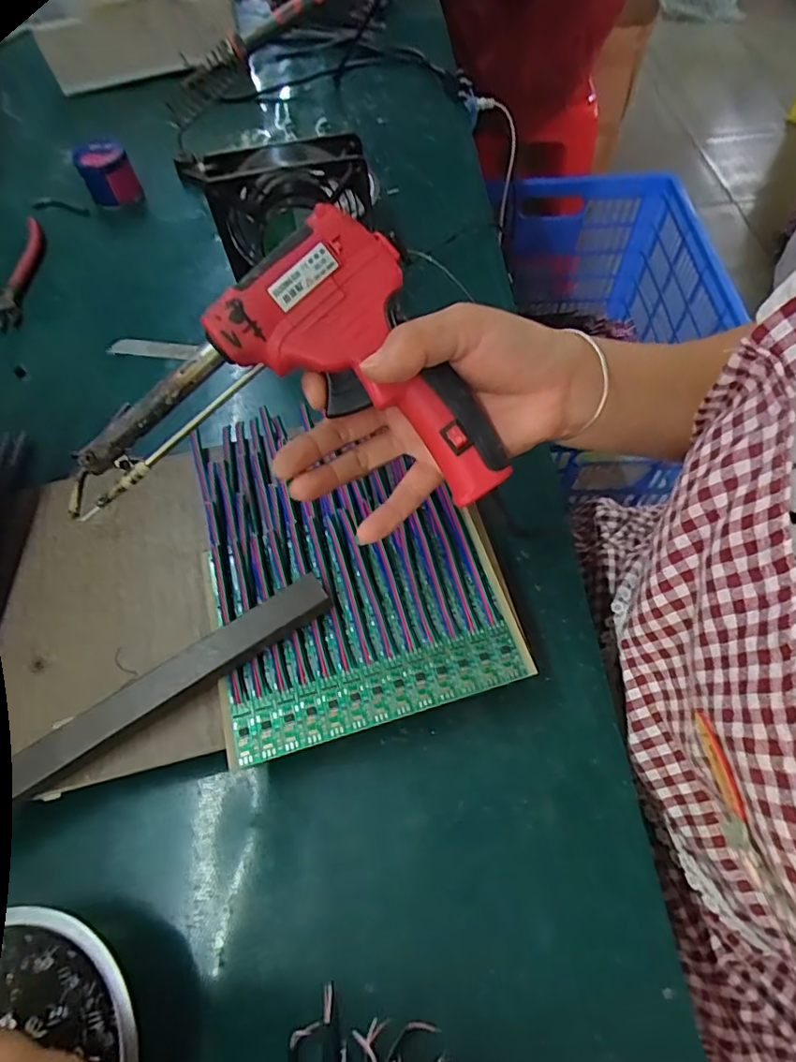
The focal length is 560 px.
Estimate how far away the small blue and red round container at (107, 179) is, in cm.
58.7
